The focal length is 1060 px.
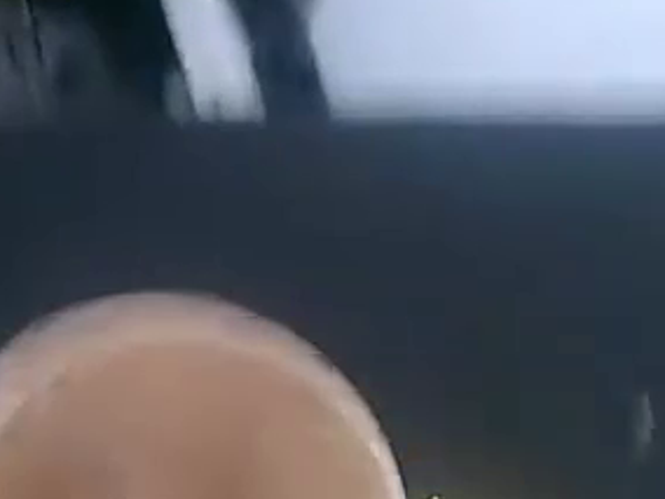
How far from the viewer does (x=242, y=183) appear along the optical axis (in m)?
0.446

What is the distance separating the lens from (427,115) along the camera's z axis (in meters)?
0.507

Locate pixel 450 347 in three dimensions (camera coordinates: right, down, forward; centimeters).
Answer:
(4.8, 4.0, 44.0)

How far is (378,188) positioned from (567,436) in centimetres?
13.2

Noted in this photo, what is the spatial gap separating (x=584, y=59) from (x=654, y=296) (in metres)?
0.470

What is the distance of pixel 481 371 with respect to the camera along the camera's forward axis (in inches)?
17.29

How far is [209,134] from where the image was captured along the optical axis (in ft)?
1.493

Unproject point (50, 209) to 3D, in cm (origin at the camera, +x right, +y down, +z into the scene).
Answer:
(-10.9, -1.6, 40.7)

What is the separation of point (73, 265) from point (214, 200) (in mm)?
68

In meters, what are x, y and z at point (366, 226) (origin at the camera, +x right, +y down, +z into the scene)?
(0.014, -0.010, 0.458)

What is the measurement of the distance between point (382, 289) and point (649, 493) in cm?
13.4

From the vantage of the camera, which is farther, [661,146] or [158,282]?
[661,146]

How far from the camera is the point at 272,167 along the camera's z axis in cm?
45.7

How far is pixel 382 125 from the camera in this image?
0.493 m

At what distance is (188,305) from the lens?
40.7 centimetres

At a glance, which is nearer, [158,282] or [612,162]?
[158,282]

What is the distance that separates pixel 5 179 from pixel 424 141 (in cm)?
19.1

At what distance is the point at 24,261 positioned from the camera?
15.40 inches

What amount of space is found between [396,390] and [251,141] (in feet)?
0.411

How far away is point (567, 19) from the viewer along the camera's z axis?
0.933m
